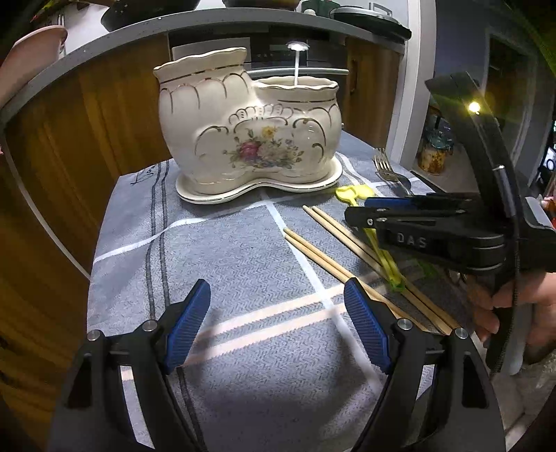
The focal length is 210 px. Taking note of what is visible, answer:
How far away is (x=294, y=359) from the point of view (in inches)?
4.60

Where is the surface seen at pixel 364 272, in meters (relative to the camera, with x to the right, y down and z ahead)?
(0.072, 0.036, 0.161)

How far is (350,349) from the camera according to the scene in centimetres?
11.8

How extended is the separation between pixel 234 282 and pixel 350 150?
262 mm

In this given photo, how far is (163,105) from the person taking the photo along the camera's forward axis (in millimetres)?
138

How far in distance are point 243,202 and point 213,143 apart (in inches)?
3.18

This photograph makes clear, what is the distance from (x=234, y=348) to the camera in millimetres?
123

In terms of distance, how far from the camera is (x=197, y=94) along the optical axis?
5.09 inches

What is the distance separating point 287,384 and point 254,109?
0.200 m

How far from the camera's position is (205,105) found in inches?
5.34

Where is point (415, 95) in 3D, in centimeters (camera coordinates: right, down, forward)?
(69.2, -65.7, 73.8)

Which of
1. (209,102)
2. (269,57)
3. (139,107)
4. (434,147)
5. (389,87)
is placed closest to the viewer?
(209,102)

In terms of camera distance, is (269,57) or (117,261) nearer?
(117,261)

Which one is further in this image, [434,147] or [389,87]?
[434,147]

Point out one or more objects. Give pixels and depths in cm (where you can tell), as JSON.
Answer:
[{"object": "grey striped cloth", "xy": [222, 264], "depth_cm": 17.1}, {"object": "cream ceramic utensil holder", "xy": [243, 129], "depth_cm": 16.0}, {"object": "metal fork", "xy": [387, 170], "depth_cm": 26.0}, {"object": "yellow plastic spoon", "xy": [351, 193], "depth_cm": 23.0}, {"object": "metal spoon handle", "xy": [297, 64]}]

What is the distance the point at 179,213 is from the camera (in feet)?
0.704

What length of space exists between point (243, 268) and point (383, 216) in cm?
11.6

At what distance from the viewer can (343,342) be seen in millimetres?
123
